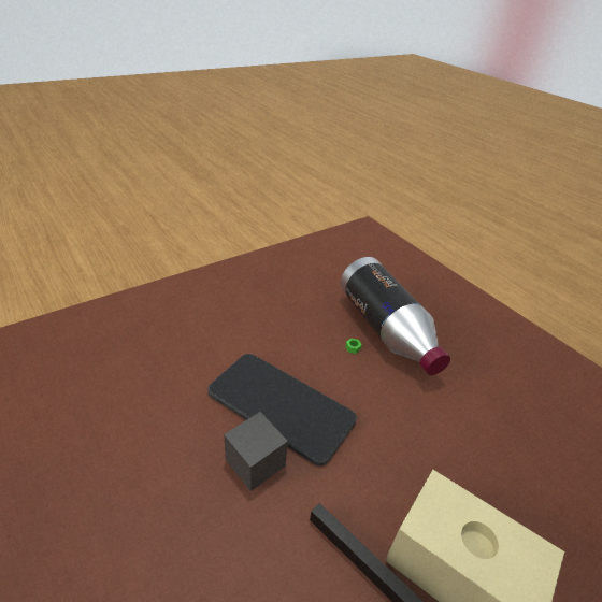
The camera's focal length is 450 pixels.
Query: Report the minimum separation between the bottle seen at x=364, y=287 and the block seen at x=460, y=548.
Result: 13.4 cm
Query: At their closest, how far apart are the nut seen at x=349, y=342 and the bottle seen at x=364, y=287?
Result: 2.2 cm
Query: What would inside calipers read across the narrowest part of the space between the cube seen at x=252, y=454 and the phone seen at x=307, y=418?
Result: 0.6 cm
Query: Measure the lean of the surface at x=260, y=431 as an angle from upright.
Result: 90 deg
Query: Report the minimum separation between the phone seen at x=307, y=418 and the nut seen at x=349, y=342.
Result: 7.6 cm
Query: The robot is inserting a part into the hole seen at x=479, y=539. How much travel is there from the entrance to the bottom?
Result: 1.0 cm
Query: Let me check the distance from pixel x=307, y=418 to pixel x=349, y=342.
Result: 12.4 cm
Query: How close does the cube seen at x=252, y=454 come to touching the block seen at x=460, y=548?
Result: 11.1 cm
